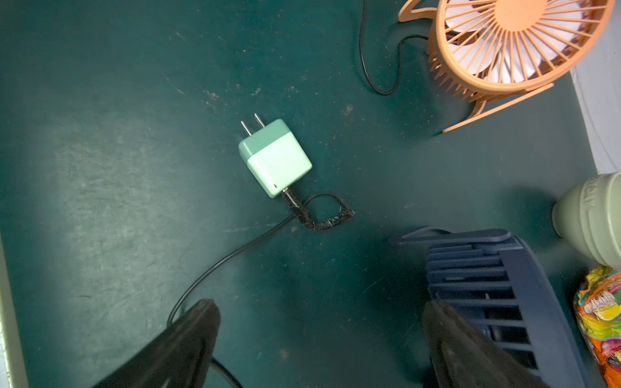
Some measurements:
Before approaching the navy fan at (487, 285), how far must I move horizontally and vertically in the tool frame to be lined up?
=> Go 11.0 centimeters right and 3.1 centimeters down.
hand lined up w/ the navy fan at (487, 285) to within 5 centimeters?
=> No
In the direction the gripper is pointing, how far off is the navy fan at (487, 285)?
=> The navy fan at (487, 285) is 4.3 centimeters ahead.
